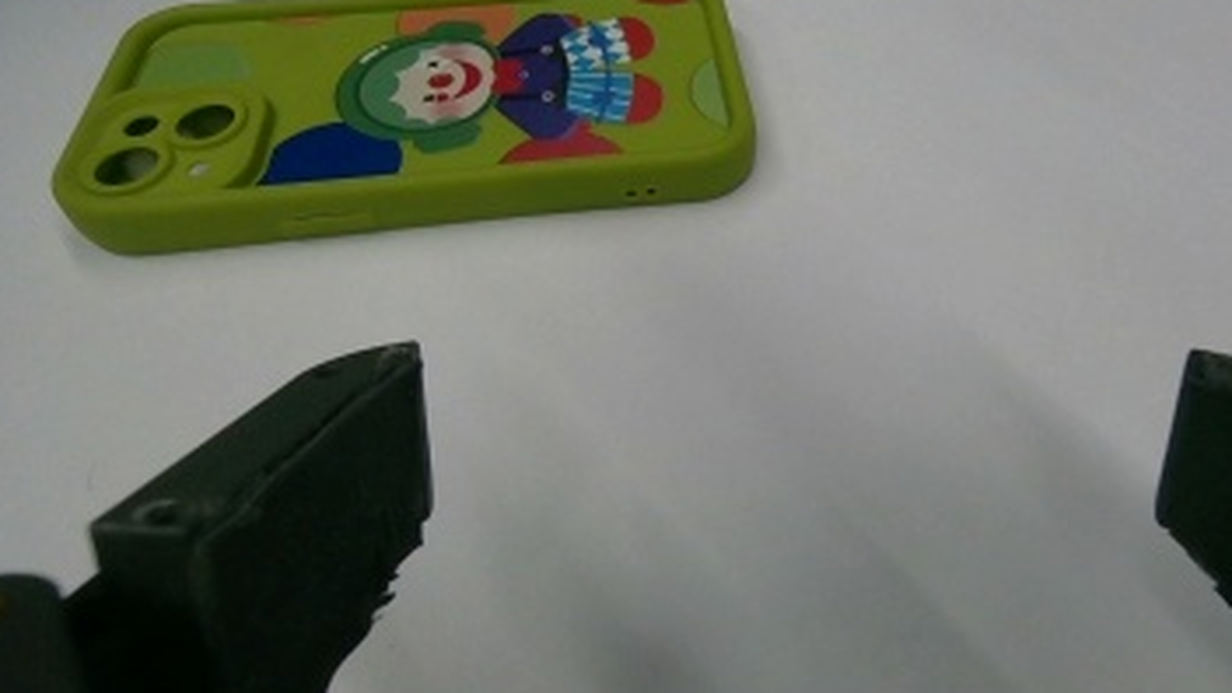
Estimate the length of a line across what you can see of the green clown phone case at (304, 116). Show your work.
Physical size ≈ 14.9 cm
Endpoints: (70, 139), (739, 74)
Size in the image = √((739 - 70)² + (139 - 74)²) = 672 px
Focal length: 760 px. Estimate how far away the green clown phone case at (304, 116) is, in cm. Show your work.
Depth = focal length · physical size / size in the image = 760 · 14.9 / 672 = 16.9 cm
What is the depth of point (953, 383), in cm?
14.9
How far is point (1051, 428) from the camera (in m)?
0.14
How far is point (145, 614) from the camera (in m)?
0.05
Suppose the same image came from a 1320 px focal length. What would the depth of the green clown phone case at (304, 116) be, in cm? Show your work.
Depth = focal length · physical size / size in the image = 1320 · 14.9 / 672 = 29.3 cm
